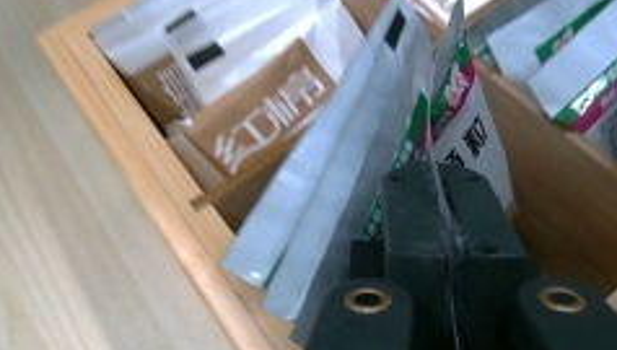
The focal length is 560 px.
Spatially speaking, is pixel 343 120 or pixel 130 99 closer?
pixel 343 120

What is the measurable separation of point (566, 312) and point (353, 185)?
1.94 inches

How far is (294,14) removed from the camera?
17.1cm

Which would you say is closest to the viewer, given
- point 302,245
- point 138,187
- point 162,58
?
point 302,245

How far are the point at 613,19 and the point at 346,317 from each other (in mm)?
90

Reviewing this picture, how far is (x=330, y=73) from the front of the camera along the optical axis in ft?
0.540

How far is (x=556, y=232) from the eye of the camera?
135mm

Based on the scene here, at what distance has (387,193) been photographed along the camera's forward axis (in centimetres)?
9.7

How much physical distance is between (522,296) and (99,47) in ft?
0.435

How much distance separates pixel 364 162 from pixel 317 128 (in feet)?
0.039

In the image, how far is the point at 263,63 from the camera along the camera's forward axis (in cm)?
16.9

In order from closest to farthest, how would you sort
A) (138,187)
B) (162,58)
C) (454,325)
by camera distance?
1. (454,325)
2. (138,187)
3. (162,58)

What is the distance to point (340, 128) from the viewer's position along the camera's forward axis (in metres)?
0.111

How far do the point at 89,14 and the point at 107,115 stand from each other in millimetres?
38

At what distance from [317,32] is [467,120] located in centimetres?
6.0

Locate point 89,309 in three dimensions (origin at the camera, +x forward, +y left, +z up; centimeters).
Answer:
(20.1, 7.3, -4.6)

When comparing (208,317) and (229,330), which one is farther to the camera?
(208,317)

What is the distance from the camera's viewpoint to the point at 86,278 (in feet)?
0.682

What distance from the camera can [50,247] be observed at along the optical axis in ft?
0.714

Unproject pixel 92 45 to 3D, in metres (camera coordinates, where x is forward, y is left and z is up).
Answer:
(0.157, 0.057, 0.034)

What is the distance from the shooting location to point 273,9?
170mm

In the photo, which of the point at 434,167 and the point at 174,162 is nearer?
the point at 434,167

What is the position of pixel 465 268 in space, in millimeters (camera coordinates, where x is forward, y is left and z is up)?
(74, -21, -13)
